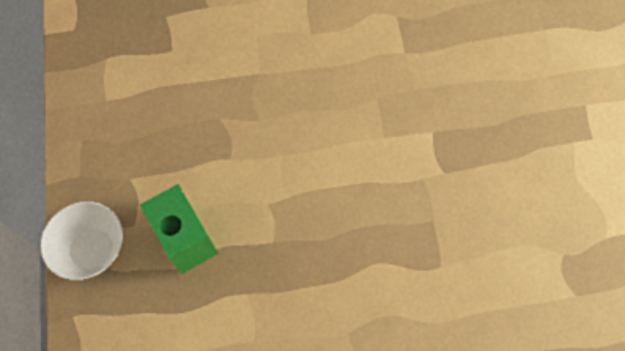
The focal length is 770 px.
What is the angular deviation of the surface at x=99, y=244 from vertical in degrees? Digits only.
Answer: 90
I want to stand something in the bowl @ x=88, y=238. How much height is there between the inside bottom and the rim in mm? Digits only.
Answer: 30
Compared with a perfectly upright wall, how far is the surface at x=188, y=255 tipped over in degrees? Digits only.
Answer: 1
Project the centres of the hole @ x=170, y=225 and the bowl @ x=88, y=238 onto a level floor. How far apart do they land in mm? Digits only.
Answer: 101
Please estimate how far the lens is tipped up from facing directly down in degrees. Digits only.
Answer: 24
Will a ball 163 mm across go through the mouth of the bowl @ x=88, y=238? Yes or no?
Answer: no
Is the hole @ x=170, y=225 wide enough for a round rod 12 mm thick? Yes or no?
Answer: yes
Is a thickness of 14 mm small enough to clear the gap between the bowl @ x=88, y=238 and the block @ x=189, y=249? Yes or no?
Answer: yes
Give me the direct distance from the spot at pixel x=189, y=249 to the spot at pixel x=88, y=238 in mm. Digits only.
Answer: 137
